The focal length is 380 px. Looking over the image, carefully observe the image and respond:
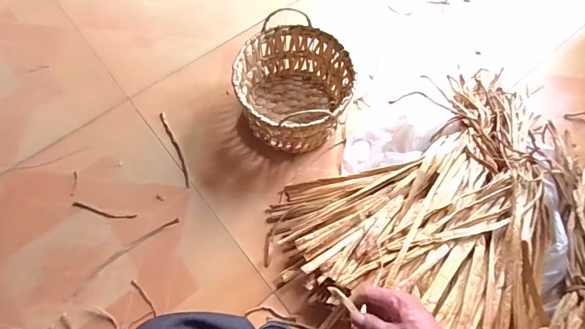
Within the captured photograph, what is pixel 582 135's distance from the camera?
94.5 cm

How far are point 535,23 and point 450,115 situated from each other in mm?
481

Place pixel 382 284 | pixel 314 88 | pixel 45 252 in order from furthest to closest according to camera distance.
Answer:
pixel 314 88
pixel 45 252
pixel 382 284

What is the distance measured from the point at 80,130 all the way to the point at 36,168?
0.421 feet

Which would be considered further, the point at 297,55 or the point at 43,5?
the point at 43,5

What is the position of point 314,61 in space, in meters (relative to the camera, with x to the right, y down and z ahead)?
(0.054, -0.254, 0.917)

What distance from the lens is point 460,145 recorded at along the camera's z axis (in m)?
0.831

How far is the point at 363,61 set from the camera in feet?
3.357

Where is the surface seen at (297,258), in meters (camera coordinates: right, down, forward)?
(0.010, 0.192, 0.791)

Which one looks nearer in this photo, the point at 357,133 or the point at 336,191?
the point at 336,191

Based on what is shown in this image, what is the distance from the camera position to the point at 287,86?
97.4 centimetres

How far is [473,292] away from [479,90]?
1.698 feet

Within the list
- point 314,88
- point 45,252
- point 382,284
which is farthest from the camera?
point 314,88

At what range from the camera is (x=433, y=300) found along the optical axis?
68.3 centimetres

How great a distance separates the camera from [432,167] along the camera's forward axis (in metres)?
0.809

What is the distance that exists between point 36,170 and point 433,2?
3.739 feet

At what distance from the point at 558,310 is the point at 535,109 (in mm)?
485

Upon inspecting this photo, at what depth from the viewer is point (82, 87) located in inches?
37.67

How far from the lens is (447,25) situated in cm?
107.5

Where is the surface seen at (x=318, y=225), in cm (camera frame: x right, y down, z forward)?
(5.5, 12.7, 79.6)

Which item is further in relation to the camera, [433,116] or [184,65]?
[184,65]

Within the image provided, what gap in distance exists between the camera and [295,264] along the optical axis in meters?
0.785

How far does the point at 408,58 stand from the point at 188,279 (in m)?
0.786
